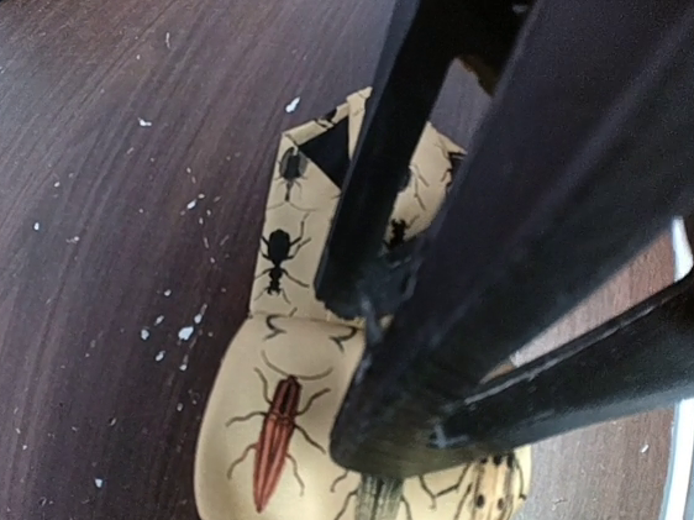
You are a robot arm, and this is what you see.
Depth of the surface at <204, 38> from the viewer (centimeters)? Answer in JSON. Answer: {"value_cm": 19}
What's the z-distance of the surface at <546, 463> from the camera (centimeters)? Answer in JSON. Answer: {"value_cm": 11}
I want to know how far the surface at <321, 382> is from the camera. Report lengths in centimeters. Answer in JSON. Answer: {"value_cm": 8}
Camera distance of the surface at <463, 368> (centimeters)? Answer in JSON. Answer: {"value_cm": 4}
